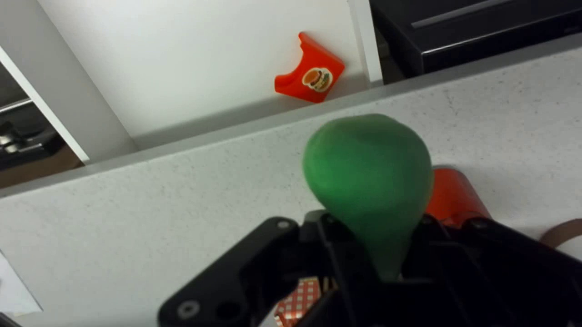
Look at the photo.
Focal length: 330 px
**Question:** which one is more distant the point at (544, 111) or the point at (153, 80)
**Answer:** point at (153, 80)

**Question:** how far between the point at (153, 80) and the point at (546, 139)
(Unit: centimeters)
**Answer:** 47.9

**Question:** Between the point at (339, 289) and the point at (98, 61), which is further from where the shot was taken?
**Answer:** point at (98, 61)

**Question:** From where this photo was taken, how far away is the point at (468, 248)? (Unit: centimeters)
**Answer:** 11.0

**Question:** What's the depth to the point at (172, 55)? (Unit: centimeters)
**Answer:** 45.7

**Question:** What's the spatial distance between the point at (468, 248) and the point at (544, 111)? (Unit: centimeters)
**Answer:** 26.5

